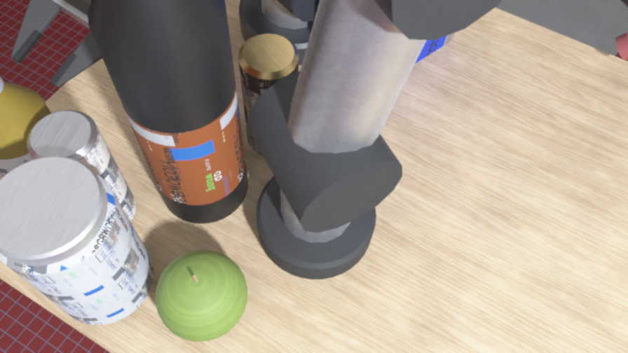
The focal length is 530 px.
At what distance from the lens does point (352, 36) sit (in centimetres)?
28.7

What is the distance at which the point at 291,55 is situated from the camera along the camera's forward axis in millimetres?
464

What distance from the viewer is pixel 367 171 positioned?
1.198 ft

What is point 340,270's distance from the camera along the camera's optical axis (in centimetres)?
49.0

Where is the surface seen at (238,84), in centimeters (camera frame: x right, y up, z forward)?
(-8.7, 10.6, 61.7)

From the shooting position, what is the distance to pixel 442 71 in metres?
0.64

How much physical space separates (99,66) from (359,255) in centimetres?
37.7

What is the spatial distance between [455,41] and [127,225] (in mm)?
458

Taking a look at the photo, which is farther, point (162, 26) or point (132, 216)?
point (132, 216)

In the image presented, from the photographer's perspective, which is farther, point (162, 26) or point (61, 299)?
point (61, 299)

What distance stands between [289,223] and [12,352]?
1.22m

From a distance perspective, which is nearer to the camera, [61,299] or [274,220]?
[61,299]

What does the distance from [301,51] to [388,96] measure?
1.005 ft

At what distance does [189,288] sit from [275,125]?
148mm

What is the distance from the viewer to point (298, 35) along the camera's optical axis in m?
0.61

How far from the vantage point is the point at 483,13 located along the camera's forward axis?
27.5 cm

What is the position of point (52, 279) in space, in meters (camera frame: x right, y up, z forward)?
(-0.179, -0.070, 0.366)

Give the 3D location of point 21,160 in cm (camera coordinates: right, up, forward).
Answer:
(-24.6, 1.4, 44.9)

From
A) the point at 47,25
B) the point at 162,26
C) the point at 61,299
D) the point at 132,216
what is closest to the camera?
the point at 162,26

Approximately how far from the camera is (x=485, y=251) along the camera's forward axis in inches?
20.67

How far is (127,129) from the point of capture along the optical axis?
57.9 cm

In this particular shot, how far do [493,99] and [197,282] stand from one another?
401mm

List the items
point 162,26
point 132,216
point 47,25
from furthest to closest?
point 132,216 > point 47,25 > point 162,26
